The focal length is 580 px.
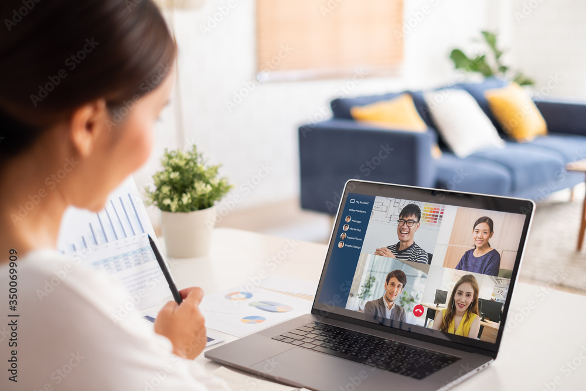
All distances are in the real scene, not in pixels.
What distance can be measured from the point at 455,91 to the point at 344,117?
1024 millimetres

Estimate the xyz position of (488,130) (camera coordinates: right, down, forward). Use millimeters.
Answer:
(1332, -443, 3951)

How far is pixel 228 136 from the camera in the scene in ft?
13.8

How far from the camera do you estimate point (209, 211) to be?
1.32m

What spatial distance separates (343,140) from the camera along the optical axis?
327 cm

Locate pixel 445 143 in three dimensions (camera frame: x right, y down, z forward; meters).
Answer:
(1.04, -0.35, 3.96)

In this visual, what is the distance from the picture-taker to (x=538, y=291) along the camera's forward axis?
105 centimetres

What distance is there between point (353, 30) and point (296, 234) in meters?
2.03

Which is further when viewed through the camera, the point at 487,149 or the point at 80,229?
the point at 487,149

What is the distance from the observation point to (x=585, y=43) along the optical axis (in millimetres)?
5727

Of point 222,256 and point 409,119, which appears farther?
point 409,119

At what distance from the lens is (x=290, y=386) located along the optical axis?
2.43 feet

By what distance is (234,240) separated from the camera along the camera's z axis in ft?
4.83

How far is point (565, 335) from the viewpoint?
0.88 m

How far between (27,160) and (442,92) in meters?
3.74

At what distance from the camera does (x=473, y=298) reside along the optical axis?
0.82 m

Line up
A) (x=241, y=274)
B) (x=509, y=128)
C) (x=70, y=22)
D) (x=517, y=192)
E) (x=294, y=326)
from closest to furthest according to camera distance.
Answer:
(x=70, y=22)
(x=294, y=326)
(x=241, y=274)
(x=517, y=192)
(x=509, y=128)

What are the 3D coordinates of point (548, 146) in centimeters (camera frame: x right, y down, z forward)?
(176, -33, 399)

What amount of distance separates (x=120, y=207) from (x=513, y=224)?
638 mm

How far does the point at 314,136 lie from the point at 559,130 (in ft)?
7.45

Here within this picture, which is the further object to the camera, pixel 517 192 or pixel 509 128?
pixel 509 128

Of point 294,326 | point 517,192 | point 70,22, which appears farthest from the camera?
point 517,192

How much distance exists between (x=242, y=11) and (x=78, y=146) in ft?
12.8
